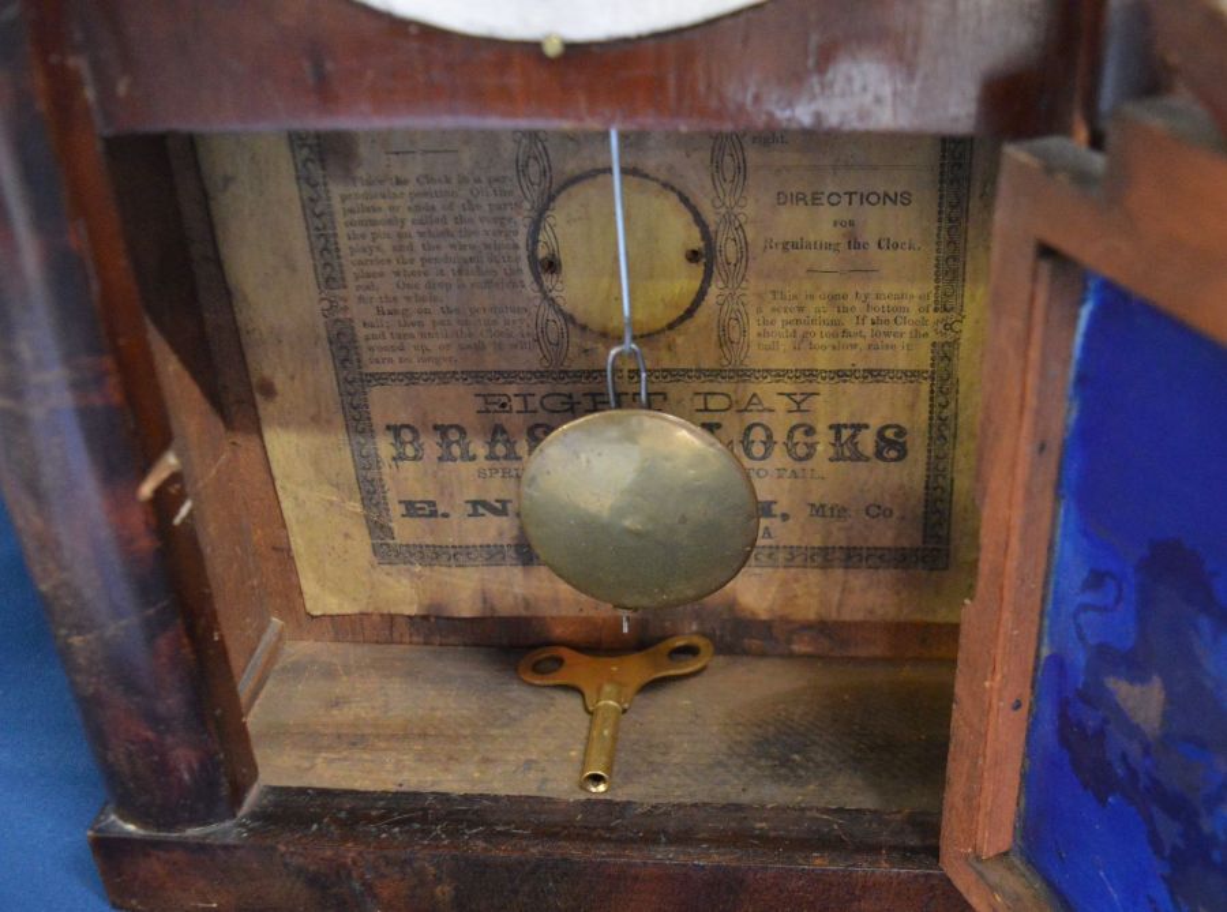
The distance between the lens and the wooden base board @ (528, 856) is 52.9 centimetres.
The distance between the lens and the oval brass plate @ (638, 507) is 52.5 centimetres.
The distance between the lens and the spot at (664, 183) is 53.1 centimetres.
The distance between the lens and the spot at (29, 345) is 46.4 centimetres.
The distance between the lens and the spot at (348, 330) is 56.3 centimetres.
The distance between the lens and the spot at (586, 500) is 52.8 centimetres.
